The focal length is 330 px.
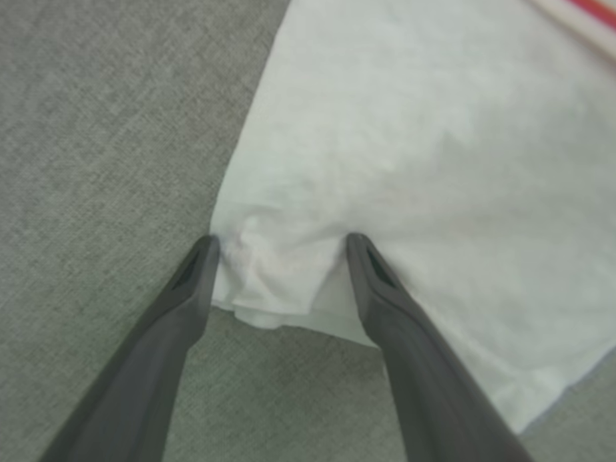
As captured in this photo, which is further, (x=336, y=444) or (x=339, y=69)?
(x=336, y=444)

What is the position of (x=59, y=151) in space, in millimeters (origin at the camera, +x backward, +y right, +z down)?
(-80, -68, -22)

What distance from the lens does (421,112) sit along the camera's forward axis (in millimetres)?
89

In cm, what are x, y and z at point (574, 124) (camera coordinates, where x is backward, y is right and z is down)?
(-9.5, 7.3, -3.0)

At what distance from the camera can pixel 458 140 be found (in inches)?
3.60

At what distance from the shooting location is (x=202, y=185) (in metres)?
0.084

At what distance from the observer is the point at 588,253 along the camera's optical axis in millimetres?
102

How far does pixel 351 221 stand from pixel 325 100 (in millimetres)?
34

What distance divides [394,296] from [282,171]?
0.139 ft

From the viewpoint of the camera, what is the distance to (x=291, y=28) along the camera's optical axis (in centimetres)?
7.9

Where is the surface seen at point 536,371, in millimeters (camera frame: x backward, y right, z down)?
(-108, 71, 44)

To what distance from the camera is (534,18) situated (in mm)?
89

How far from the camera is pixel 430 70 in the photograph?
8.8cm

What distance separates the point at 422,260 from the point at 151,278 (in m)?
0.079

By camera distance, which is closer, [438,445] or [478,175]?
[438,445]

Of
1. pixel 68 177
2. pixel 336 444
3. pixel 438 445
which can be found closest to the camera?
pixel 438 445

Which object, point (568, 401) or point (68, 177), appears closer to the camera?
point (68, 177)

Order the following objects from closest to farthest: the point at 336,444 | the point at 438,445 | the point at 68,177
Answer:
the point at 438,445 → the point at 68,177 → the point at 336,444

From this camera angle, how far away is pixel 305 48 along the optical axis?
81mm

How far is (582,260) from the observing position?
10.2cm

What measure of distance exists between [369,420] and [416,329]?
0.173 feet

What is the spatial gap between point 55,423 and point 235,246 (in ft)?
0.291

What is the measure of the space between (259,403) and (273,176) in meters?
0.071
